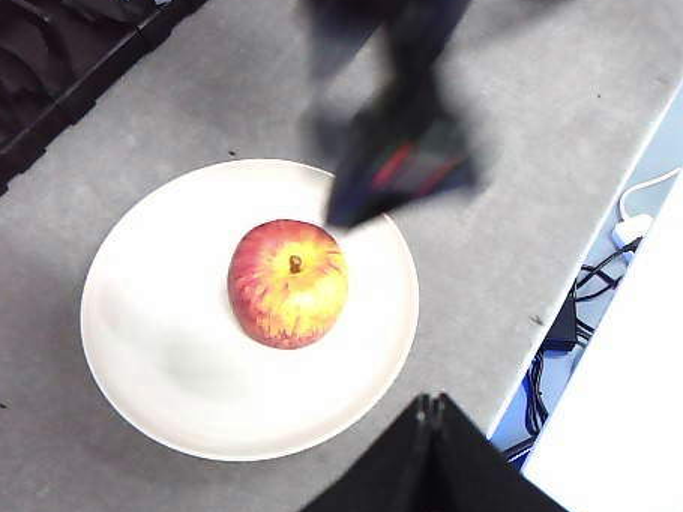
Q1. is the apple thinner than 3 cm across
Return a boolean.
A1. False

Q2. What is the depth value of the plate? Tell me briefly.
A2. Around 41.8 cm.

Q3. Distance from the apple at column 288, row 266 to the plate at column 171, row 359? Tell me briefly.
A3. Approximately 9.4 cm.

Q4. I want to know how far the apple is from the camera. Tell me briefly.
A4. Looks like 40.6 cm.

